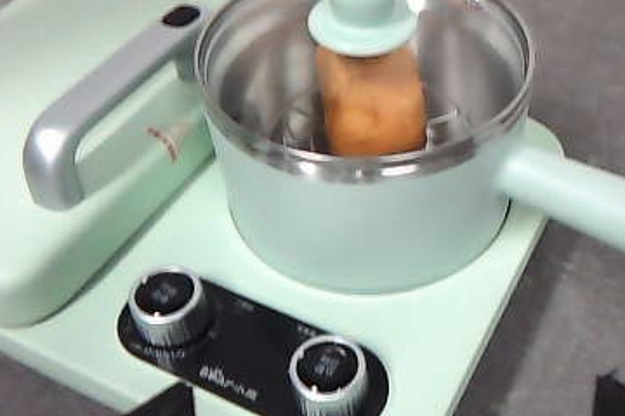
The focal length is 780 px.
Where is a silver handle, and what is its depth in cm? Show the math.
Location: (115, 78)
Edge pixels: (32, 194), (177, 5)
Span in pixels = sqrt((177 - 32)**2 + (194 - 5)**2) = 238 px
True span ~ 12.7 cm
Depth = focal length * true span / span in pixels = 780 * 12.7 / 238 = 41.6 cm
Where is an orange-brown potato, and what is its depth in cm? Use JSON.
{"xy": [370, 103], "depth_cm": 35.9}
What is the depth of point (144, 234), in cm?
40.5
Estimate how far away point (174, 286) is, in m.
0.358
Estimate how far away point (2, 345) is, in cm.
37.8
